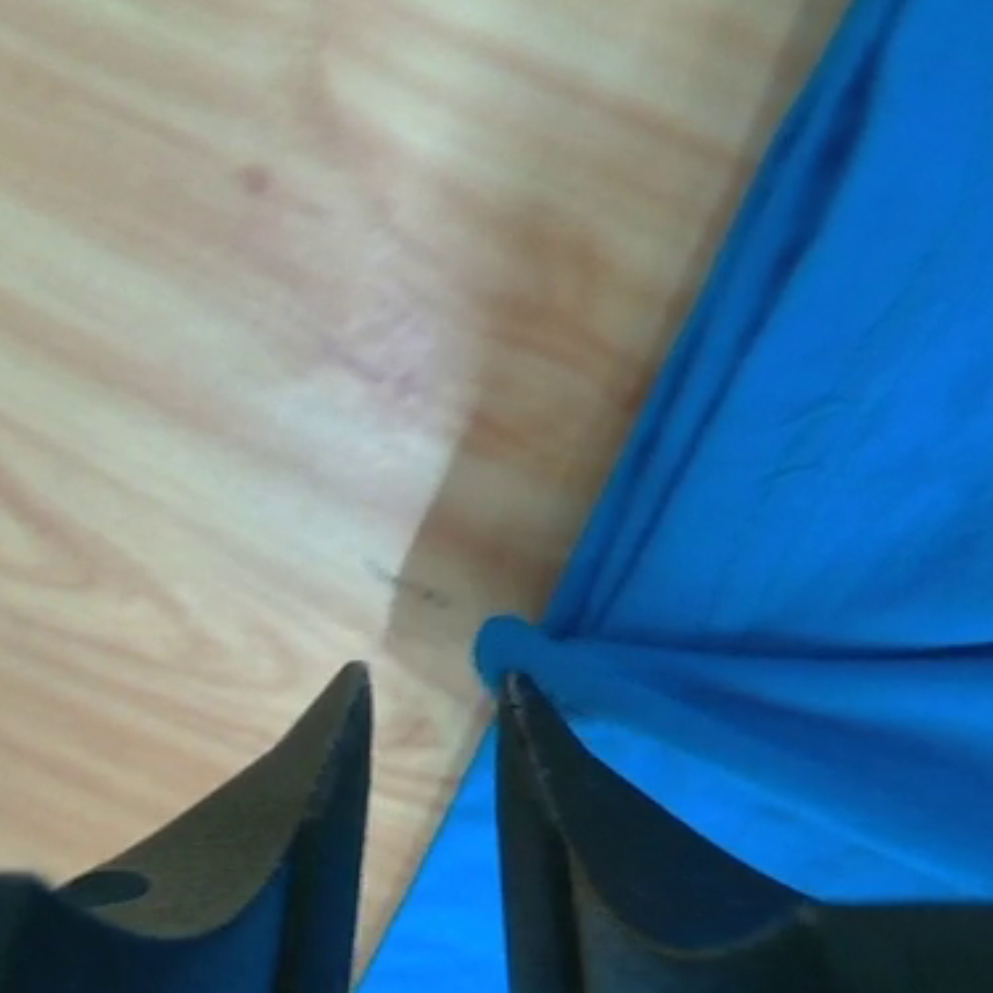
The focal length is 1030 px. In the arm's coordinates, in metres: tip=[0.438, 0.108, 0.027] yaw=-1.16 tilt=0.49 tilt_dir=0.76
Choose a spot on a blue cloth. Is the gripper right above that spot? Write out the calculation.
Blue cloth: at (912, 598)
Going straight down, the gripper lands at: (448, 652)
Error right in the image ≈ 0.064 m
Error up in the image ≈ 0.018 m
Image right, in the arm's axes = (cos(yaw), sin(yaw)) = (cos(-1.16), sin(-1.16)) = (0.399, -0.917)
Image up, in the arm's axes = (-sin(yaw), cos(yaw)) = (0.917, 0.399)
Move = error right × image right + error up × image up = 0.064 × (0.399, -0.917) + 0.018 × (0.917, 0.399) = (0.042, -0.052) m
Target = tip + move = (0.438, 0.108) + (0.042, -0.052) = (0.480, 0.056) m
Length of the move = √(0.042² + (-0.052)²) = 0.067 m
Lined up (within 0.02 m)? 0.067 ≥ 0.02, so no
